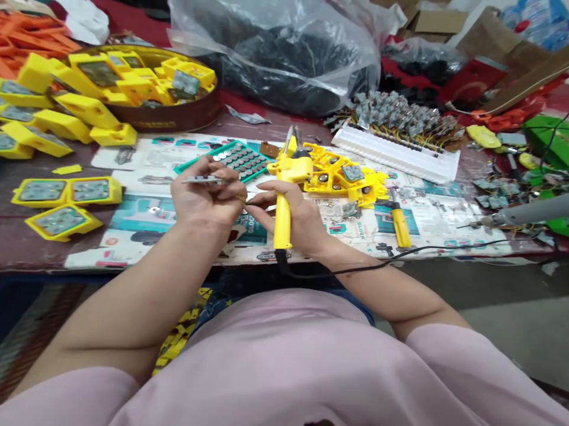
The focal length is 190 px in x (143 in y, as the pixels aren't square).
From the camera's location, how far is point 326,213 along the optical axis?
1.051 ft

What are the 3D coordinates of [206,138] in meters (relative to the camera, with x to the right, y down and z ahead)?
(-0.141, -0.182, 0.371)

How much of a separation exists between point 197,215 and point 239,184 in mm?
64

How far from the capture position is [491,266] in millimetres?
972

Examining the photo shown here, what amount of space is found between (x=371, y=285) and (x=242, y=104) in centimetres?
52.0

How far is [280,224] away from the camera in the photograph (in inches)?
7.89

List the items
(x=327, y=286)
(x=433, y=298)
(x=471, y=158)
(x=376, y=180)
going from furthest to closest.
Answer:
(x=471, y=158), (x=327, y=286), (x=376, y=180), (x=433, y=298)

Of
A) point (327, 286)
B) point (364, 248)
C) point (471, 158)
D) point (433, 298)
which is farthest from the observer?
point (471, 158)

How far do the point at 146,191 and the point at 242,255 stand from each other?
19.8 cm

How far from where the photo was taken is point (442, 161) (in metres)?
0.38

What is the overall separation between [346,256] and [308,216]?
84 millimetres

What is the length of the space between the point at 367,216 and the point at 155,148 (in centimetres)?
39.7

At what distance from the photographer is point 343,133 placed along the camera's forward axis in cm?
38.8

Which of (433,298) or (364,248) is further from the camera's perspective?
(364,248)

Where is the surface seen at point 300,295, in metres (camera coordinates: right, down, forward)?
(0.032, 0.204, 0.349)

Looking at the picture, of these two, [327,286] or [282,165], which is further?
[327,286]

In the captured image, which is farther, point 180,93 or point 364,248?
point 180,93

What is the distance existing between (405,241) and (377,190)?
0.13 m

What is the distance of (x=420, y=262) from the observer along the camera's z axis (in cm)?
95.6

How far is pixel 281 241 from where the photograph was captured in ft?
0.63

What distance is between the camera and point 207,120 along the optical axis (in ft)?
1.21

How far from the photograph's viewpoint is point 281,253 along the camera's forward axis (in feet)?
0.63

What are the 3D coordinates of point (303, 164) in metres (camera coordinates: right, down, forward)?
(0.024, -0.075, 0.218)
